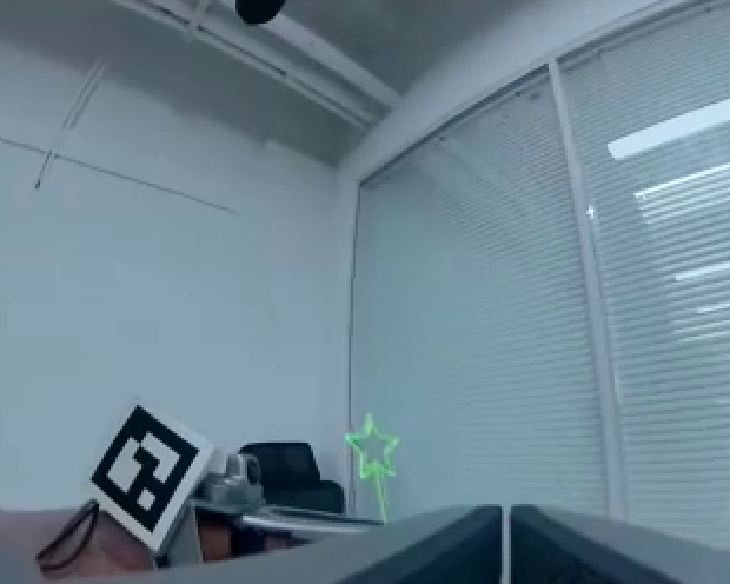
the point at <709, 234> camera depth = 21.3 in.
the point at <542, 422>-the point at <472, 8> closer to camera = The point at <542, 422>.
depth at the point at <312, 533> = 7.1 in.
the point at <702, 481> distance from viewpoint = 17.3 in.
d(the point at <709, 234>, the point at <542, 422>) = 25.0 in.
the point at <469, 406> distance from lens = 39.6 in.
the point at <443, 422> z distance from camera = 42.4 in.
range the point at <472, 8> to the point at <312, 533> = 83.2 in.
